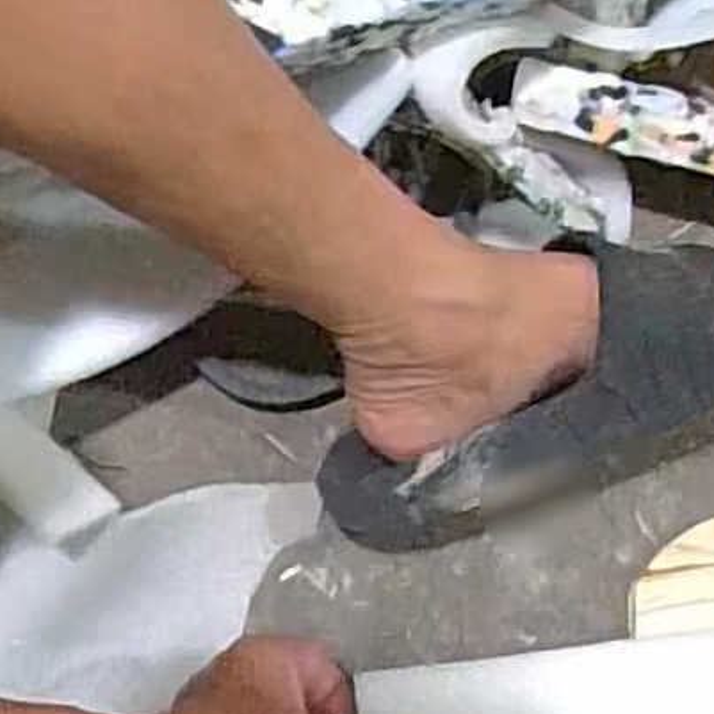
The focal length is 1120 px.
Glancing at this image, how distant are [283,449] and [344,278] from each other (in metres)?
0.162

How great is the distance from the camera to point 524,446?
0.490 meters

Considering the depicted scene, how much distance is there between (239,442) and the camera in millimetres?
572

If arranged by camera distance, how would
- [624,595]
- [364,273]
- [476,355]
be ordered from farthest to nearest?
[624,595] → [476,355] → [364,273]

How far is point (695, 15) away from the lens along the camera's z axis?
1.743 ft

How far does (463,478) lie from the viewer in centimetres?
49.4

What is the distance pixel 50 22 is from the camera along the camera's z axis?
1.033ft

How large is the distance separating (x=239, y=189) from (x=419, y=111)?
137 mm

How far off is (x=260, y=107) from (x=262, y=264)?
0.070 meters

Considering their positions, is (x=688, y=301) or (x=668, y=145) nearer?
(x=688, y=301)

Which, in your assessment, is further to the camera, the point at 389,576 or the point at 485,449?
the point at 389,576

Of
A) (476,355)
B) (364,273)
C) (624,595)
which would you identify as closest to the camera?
(364,273)

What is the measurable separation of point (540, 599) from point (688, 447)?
11.0cm

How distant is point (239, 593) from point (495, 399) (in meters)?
0.158

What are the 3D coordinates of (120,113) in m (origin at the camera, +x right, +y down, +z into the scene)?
(-0.073, -0.075, 0.342)

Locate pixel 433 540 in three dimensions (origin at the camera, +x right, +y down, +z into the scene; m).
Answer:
(0.038, 0.090, 0.551)

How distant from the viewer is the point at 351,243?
1.383ft

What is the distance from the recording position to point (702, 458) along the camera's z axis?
1.852 feet

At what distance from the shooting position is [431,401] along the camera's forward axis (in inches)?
19.71

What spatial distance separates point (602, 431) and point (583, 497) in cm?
8.1

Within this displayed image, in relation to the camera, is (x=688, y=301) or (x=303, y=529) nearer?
(x=688, y=301)

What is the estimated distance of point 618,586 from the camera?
543 mm

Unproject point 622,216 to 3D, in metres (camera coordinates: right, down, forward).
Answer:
(0.148, -0.078, 0.617)
